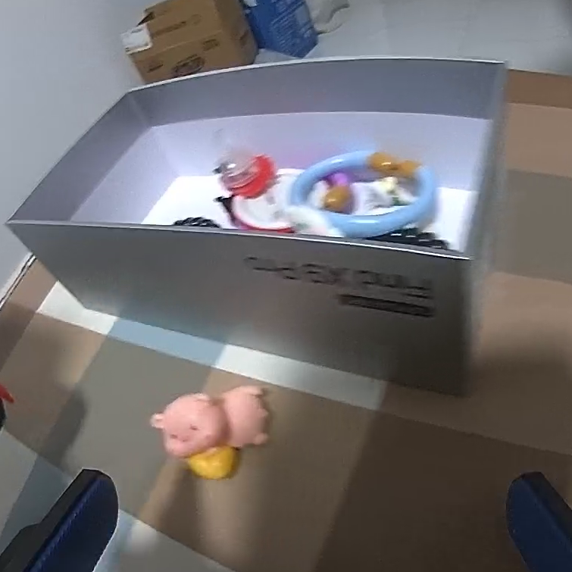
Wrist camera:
viewer distance to the pink pig at (198, 423) (centimetres) = 13
